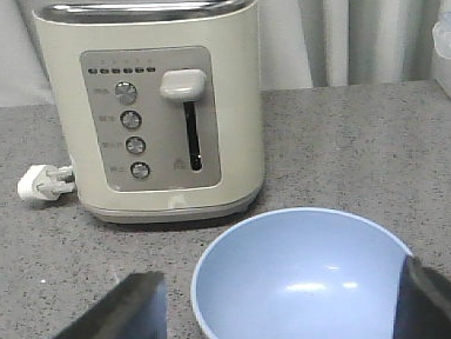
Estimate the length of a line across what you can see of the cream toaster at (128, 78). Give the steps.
Physical span ≈ 13.9 cm
Endpoints: (52, 83), (258, 70)
Span in the image = √((258 - 52)² + (83 - 70)²) = 206 px
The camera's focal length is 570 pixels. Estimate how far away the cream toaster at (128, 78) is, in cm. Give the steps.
Distance from the camera = focal length · physical span / span in the image = 570 · 13.9 / 206 = 38.5 cm
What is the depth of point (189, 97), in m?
0.363
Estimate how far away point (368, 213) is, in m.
0.469
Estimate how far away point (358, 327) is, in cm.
36.1
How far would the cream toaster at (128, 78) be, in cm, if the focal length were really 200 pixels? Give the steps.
Distance from the camera = focal length · physical span / span in the image = 200 · 13.9 / 206 = 13.5 cm
